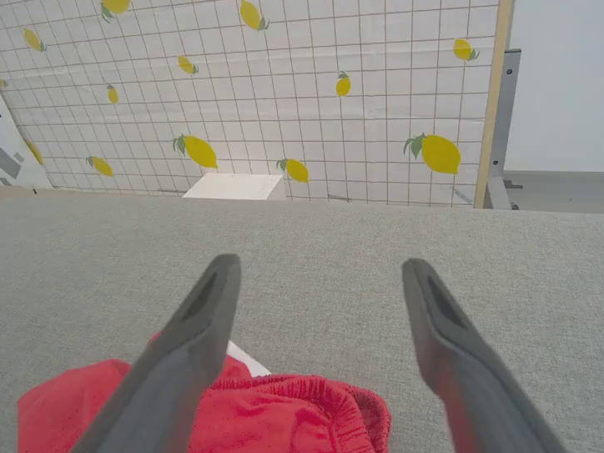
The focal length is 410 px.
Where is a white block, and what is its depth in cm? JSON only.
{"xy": [226, 186], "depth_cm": 101.7}
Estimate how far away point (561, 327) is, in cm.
27.8
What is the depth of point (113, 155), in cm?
114.5
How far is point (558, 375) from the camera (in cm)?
24.7
